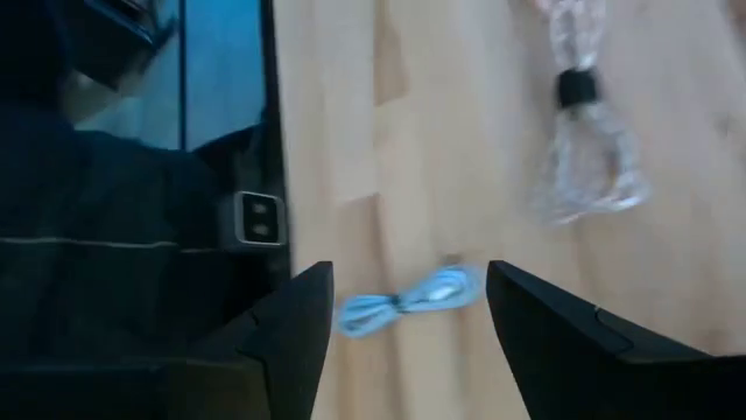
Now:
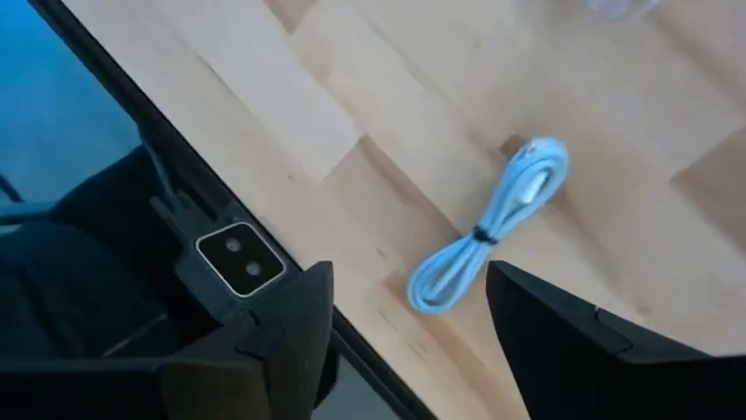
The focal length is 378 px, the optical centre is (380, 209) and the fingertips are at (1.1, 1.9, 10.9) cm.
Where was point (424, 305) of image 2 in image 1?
[344, 327]
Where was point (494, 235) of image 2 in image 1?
[405, 306]
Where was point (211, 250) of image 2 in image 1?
[245, 201]
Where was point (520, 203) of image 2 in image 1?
[429, 297]
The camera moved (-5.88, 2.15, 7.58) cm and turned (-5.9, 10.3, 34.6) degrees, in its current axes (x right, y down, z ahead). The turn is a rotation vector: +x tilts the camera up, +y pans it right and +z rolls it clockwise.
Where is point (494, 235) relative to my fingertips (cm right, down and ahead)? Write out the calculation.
In image 1: (405, 306)
Lens distortion: small
With the camera's turn undone = (405, 306) rotated by (5.9, -10.3, -34.6) degrees = (379, 256)
Shift in x = 379 - 494 = -115 px
Pixels from centre = 379 - 380 = -1 px
Depth = (focal length · move right - pixels from centre · move ahead) / shift = (378 · (-5.88) - (-1) · 7.58) / (-115) = (-2222.64 - (-7.58)) / (-115) = -2215.06 / (-115) = 19.3 cm
Right of the camera = (x - centre x) · depth / focal length = (494 - 380) · 19.3 / 378 = 5.8 cm
Down from the camera = (y - centre y) · depth / focal length = (235 - 209) · 19.3 / 378 = 1.3 cm
Offset = (right, down, depth) - fingertips = (5.8, 1.3, 19.3) - (1.1, 1.9, 10.9) = (4.7, -0.6, 8.4) cm
If I closed now, would that point be between the fingertips? no
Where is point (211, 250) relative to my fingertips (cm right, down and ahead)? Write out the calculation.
In image 1: (245, 201)
Lens distortion: small
With the camera's turn undone = (245, 201) rotated by (5.9, -10.3, -34.6) degrees = (177, 268)
Shift in x = 177 - 211 = -34 px
Pixels from centre = 177 - 380 = -203 px
Depth = (focal length · move right - pixels from centre · move ahead) / shift = (378 · (-5.88) - (-203) · 7.58) / (-34) = (-2222.64 - (-1538.74)) / (-34) = -683.9 / (-34) = 20.1 cm
Right of the camera = (x - centre x) · depth / focal length = (211 - 380) · 20.1 / 378 = -9.0 cm
Down from the camera = (y - centre y) · depth / focal length = (250 - 209) · 20.1 / 378 = 2.2 cm
Offset = (right, down, depth) - fingertips = (-9.0, 2.2, 20.1) - (1.1, 1.9, 10.9) = (-10.1, 0.3, 9.2) cm
If I closed now, would that point be between the fingertips? no
